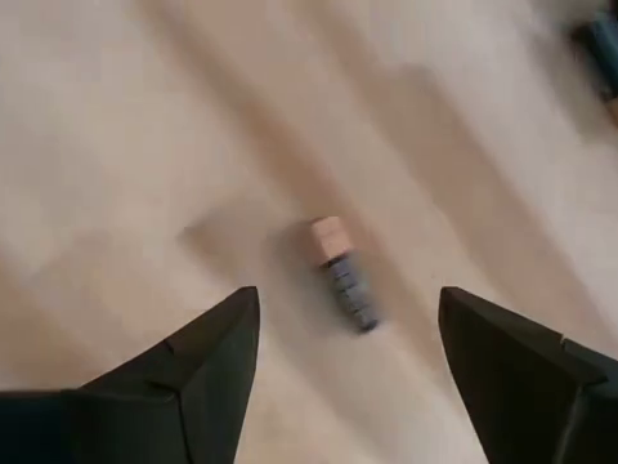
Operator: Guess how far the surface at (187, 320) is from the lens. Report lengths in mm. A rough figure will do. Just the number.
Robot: 166
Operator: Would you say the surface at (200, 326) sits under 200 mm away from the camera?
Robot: Yes
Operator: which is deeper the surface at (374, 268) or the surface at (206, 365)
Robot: surface at (374, 268)
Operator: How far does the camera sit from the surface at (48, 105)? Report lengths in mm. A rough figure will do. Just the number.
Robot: 147
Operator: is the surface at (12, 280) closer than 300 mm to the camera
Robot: Yes
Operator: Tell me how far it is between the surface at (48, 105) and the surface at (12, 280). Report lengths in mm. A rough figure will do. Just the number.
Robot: 66
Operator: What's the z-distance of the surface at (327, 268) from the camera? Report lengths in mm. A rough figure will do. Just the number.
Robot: 166
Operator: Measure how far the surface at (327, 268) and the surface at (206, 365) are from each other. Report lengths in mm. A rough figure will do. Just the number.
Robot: 101
